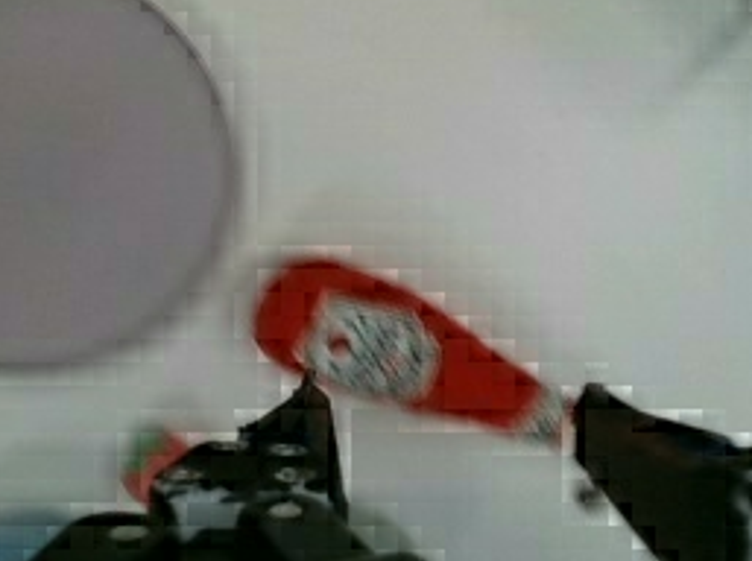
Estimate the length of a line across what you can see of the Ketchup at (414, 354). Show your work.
True size ~ 6.2 cm
Opposite edges: (394, 405), (434, 305)
Apparent size = sqrt((434 - 394)**2 + (405 - 305)**2) = 108 px
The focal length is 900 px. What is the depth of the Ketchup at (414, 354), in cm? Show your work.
Depth = focal length * true size / apparent size = 900 * 6.2 / 108 = 51.7 cm
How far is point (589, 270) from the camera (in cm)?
55.5
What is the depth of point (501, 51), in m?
0.561
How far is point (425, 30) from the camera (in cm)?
56.1
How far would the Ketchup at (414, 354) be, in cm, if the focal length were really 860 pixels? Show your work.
Depth = focal length * true size / apparent size = 860 * 6.2 / 108 = 49.4 cm
